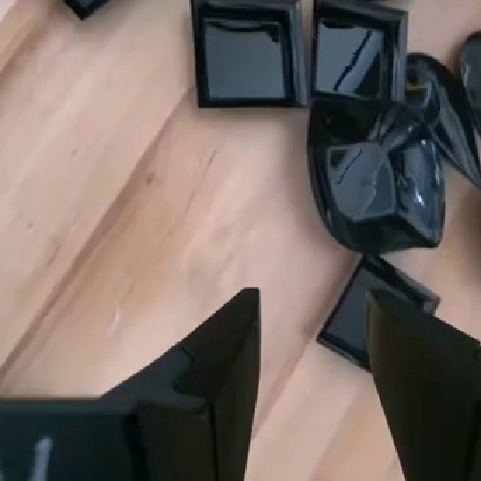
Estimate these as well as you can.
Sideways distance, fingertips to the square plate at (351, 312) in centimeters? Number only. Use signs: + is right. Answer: 3.5
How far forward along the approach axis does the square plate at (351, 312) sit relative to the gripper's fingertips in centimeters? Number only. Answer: 14.3
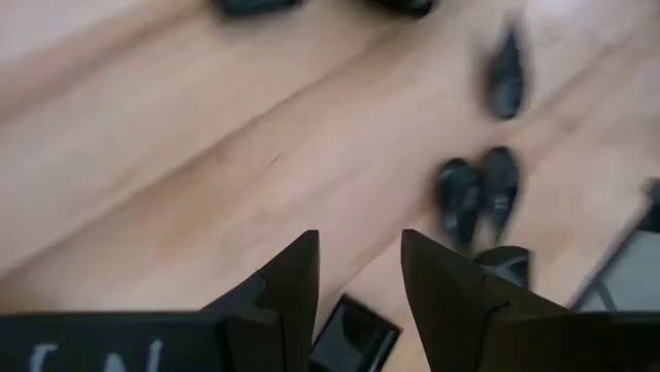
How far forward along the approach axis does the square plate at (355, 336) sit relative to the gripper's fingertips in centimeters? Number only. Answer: 9.8
